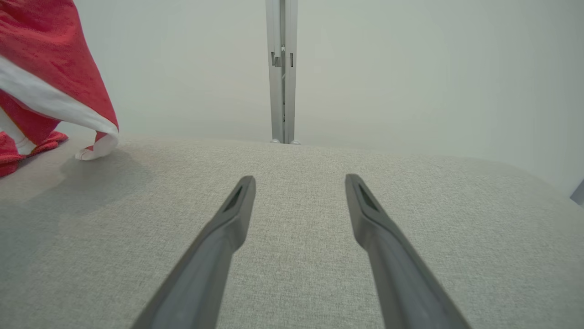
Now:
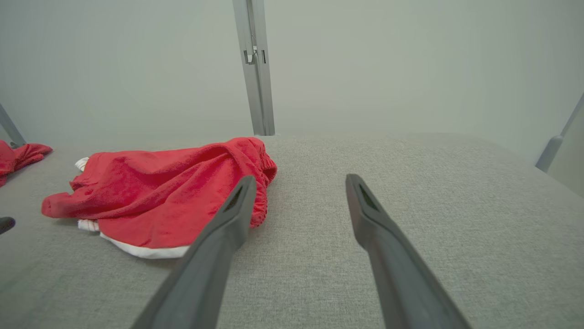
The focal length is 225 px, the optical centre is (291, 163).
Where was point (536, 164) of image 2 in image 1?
[571, 196]
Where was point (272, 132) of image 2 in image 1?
[290, 140]
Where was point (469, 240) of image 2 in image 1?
[524, 300]
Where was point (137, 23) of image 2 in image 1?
[165, 15]
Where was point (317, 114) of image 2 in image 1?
[340, 124]
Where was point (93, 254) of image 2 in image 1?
[94, 268]
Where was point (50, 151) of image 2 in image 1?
[65, 138]
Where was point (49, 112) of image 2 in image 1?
hidden
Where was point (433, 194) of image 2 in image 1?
[479, 236]
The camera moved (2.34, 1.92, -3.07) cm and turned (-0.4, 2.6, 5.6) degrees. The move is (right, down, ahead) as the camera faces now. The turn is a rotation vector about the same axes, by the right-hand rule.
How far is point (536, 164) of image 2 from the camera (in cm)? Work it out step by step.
Match in image 1: (571, 196)
Lens distortion: too large to triangulate
Depth by eye: about 75.5 cm
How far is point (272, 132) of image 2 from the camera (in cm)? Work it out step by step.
Match in image 1: (290, 140)
Lens distortion: small
Without the rotation = (290, 140) rotated by (0.4, -2.6, -5.6) degrees = (277, 139)
Disparity in y = 139 - 132 = 7 px, too small to triangulate
Depth by eye: about 77.8 cm
